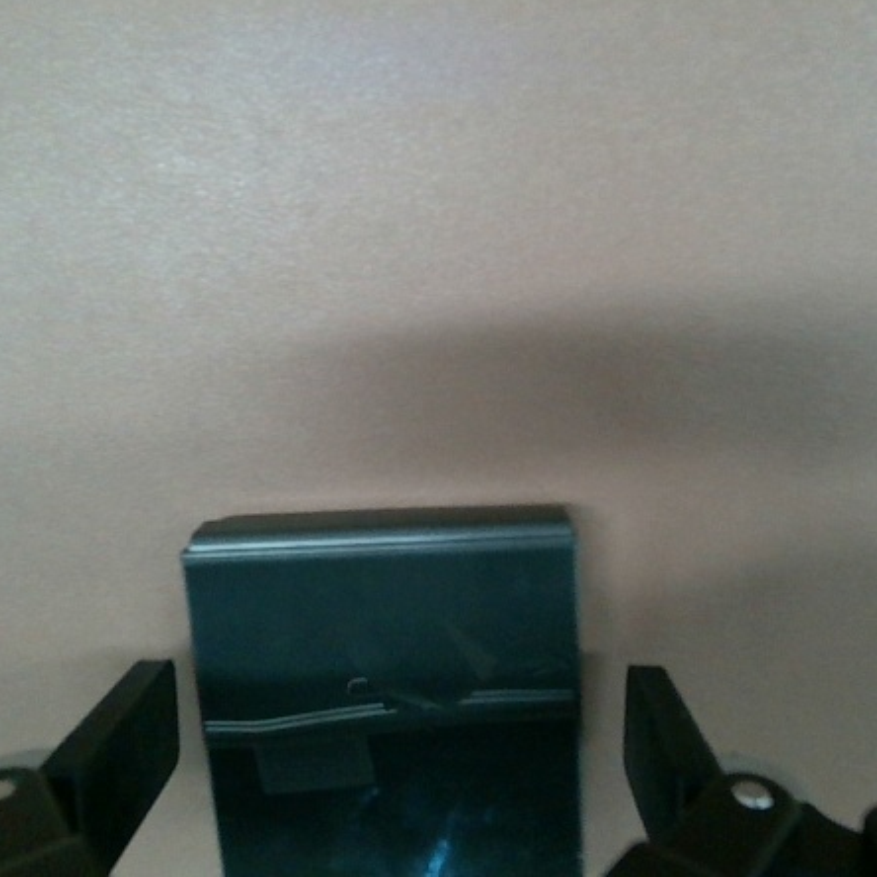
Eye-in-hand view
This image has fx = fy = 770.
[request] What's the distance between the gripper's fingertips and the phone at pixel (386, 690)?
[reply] about 2.3 cm
